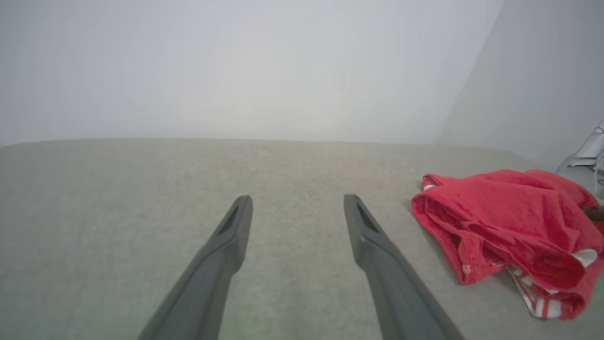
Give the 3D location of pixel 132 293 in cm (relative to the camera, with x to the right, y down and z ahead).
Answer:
(-11.3, 7.5, 14.9)

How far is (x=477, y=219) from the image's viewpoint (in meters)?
0.211

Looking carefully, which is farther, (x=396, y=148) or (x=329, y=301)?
(x=396, y=148)

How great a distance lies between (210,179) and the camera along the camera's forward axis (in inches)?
9.84

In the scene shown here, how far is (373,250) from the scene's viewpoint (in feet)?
0.252

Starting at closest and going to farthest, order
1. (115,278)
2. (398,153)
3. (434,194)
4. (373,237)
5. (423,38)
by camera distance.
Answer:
(373,237) → (115,278) → (434,194) → (398,153) → (423,38)

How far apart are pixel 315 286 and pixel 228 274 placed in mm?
111

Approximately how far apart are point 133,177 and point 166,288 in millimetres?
141

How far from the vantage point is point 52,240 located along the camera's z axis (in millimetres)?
169

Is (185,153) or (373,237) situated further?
(185,153)

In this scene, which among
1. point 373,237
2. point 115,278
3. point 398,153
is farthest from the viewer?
point 398,153

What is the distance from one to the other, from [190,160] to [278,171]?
10.7 centimetres

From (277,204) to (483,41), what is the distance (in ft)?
2.357

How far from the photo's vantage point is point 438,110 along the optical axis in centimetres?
66.5

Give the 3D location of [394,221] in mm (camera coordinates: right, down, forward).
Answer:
(96, 43, 239)

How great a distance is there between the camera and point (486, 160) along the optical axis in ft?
1.401

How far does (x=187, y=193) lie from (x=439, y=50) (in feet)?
2.156

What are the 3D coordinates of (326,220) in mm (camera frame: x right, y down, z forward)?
(24, 39, 225)

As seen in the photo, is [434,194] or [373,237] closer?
[373,237]

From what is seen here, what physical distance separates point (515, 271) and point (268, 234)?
0.223 metres

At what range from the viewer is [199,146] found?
1.013 feet

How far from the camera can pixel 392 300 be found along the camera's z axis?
0.063 m

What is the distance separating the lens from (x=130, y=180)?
0.235 meters
